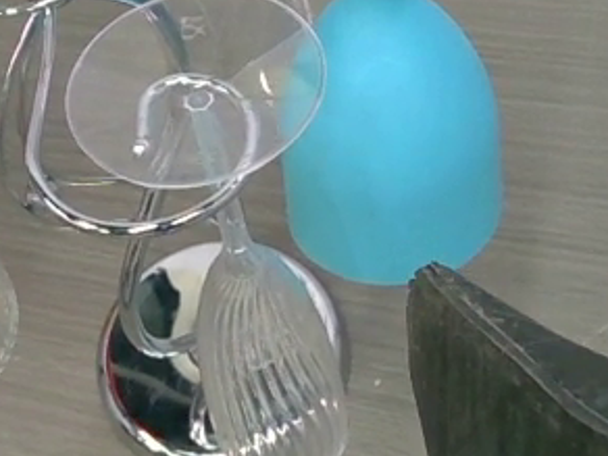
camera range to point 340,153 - 0.305 m
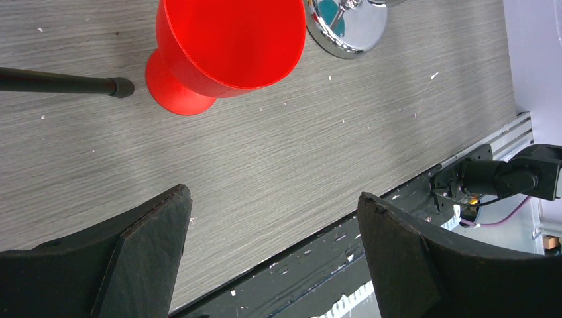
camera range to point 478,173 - 0.500 m
